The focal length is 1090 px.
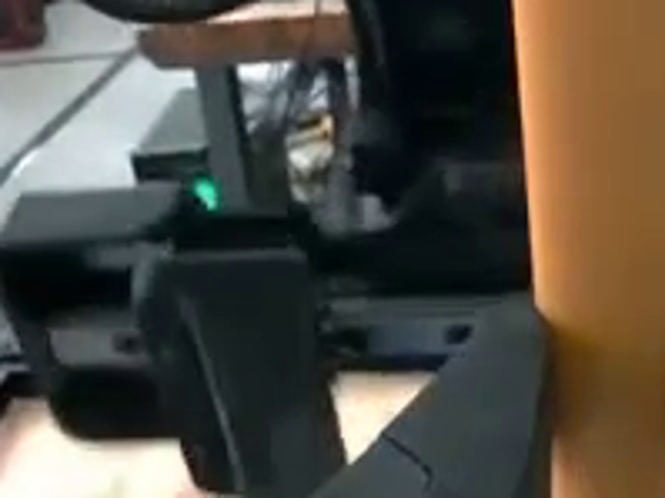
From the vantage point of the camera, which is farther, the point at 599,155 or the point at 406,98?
the point at 406,98

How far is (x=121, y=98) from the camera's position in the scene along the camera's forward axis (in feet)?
13.98

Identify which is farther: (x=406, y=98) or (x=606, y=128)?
(x=406, y=98)

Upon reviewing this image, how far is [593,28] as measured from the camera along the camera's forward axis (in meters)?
0.08

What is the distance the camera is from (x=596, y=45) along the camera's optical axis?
0.277ft

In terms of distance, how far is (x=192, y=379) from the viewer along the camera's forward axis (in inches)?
7.79

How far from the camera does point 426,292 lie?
0.20m

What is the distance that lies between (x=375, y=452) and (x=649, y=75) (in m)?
0.04

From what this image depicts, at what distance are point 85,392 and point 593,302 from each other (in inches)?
5.72

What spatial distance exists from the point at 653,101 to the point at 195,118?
92.55 inches

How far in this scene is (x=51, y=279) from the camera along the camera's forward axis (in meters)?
0.21

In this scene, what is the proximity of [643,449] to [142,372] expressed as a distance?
13.2 centimetres

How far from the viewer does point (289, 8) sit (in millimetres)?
1669

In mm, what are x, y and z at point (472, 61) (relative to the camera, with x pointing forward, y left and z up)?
(194, -26, 34)

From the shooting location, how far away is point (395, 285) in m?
0.21

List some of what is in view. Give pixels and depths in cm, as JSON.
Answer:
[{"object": "orange-yellow-handled metal spoon", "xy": [626, 225], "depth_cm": 9.2}]

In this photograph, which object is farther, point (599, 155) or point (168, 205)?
point (168, 205)

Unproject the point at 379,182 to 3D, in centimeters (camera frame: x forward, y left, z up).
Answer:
(20.7, -1.0, 1.3)
